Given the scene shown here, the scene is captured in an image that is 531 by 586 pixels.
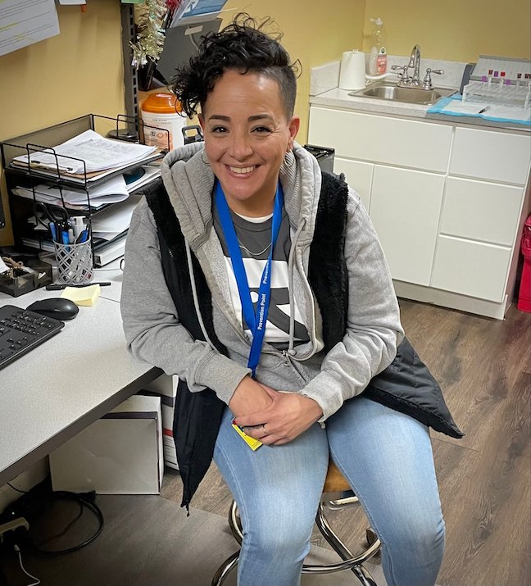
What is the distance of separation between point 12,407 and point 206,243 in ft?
1.62

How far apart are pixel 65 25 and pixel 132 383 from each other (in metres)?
1.07

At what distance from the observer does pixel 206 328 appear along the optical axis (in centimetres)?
153

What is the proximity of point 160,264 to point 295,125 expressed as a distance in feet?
1.31

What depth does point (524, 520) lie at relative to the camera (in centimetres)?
211

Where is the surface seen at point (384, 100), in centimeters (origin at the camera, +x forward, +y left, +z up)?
(325, -53, 85)

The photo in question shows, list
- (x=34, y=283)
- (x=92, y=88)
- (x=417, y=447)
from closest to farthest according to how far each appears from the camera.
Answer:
1. (x=417, y=447)
2. (x=34, y=283)
3. (x=92, y=88)

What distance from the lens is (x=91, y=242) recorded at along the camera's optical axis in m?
1.92

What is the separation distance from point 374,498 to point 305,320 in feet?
1.25

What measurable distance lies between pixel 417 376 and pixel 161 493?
0.96 m

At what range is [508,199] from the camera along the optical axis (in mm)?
3045

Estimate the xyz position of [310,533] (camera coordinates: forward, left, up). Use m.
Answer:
(1.43, -0.09, -0.47)

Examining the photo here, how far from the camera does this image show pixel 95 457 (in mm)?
2121

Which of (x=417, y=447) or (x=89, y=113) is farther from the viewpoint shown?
(x=89, y=113)

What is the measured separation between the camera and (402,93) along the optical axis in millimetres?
3646

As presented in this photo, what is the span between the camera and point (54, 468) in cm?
215

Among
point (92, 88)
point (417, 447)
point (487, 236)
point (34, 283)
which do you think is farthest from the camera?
point (487, 236)

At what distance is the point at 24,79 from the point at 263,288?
938 mm

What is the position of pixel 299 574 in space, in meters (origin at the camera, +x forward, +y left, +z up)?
(1.45, -0.07, -0.56)

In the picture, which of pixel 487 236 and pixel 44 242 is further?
pixel 487 236

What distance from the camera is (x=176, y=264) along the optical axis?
1.50 m

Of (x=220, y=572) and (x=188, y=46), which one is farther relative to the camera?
(x=188, y=46)

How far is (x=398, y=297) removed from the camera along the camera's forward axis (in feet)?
11.5
